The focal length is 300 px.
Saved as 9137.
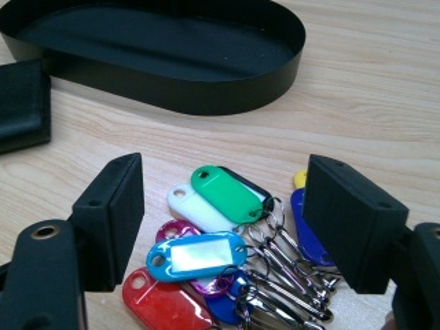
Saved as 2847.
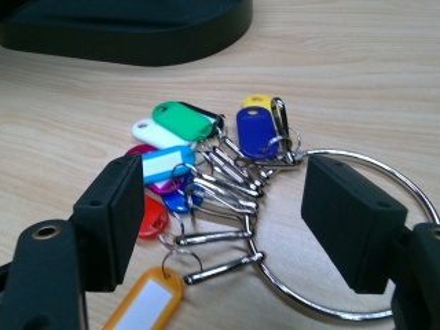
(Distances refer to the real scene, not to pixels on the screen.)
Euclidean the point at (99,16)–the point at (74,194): 23.0 cm
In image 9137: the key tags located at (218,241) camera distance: 14.4 cm
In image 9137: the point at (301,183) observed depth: 17.7 cm
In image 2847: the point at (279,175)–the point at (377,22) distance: 18.2 cm
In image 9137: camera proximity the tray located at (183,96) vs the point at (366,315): the point at (366,315)
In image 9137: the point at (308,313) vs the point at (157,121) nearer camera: the point at (308,313)
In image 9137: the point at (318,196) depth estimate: 9.3 cm
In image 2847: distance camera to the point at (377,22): 25.6 cm
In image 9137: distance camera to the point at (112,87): 23.2 cm
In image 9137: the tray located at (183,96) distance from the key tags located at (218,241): 11.1 cm
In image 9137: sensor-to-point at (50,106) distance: 21.9 cm
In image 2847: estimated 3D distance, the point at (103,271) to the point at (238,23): 23.1 cm
